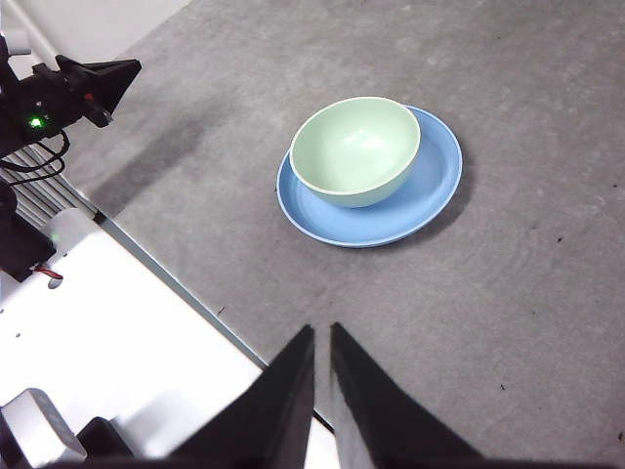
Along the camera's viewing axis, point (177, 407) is 40.0 cm out.
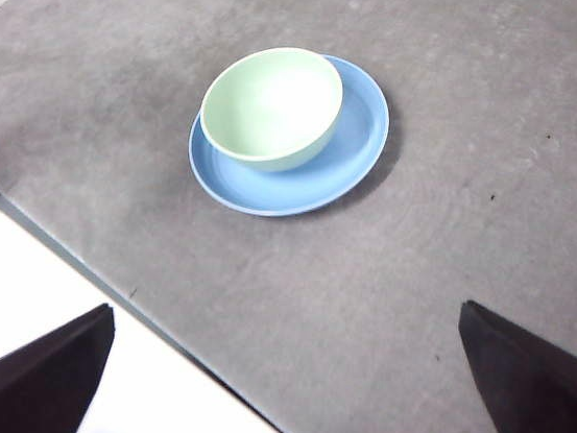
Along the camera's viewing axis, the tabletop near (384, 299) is 38.1 cm out.
